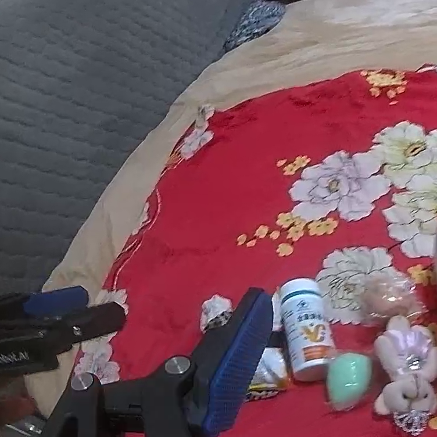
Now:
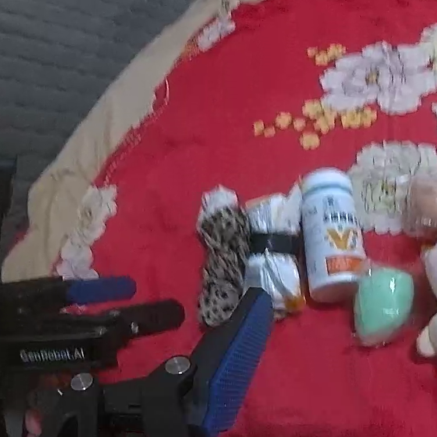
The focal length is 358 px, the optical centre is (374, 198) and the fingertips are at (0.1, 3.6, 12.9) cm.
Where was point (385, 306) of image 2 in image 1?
[348, 381]
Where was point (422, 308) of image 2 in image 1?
[378, 380]
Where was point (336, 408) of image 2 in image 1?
out of view
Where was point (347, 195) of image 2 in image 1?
[316, 297]
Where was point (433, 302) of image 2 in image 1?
[385, 375]
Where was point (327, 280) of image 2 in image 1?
[305, 365]
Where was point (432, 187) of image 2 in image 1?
[378, 288]
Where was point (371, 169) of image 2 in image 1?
[334, 272]
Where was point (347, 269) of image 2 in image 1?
[319, 356]
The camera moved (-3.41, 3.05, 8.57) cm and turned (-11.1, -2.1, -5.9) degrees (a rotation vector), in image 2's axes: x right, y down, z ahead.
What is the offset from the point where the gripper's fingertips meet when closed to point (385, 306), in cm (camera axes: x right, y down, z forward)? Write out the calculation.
Match in image 1: (348, 381)
Lens distortion: too large to triangulate
Estimated depth ≈ 23.4 cm
Right of the camera ≈ 0.8 cm
Down from the camera ≈ 7.3 cm
From the fingertips = (right, down, depth) − fingertips = (0.8, 7.3, 23.4) − (0.1, 3.6, 12.9) = (0.7, 3.7, 10.5) cm
Between the fingers? no
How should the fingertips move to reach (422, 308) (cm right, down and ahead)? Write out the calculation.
Match in image 1: (378, 380)
Lens distortion: noticeable, but triangulation still works here
Without the rotation = (378, 380) rotated by (11.1, 2.1, 5.9) degrees = (376, 300)
Shift in x = 376 − 422 = -46 px
Pixels from centre = 376 − 374 = 2 px
Depth = (focal length × move right − pixels from centre × move ahead) ÷ shift = (358 × (-3.41) − 2 × 8.57) ÷ (-46) = (-1220.78 − 17.14) ÷ (-46) = -1237.92 ÷ (-46) = 26.9 cm
Right of the camera ≈ 3.8 cm
Down from the camera ≈ 8.7 cm
From the fingertips = (right, down, depth) − fingertips = (3.8, 8.7, 26.9) − (0.1, 3.6, 12.9) = (3.7, 5.1, 14.0) cm
Between the fingers? no
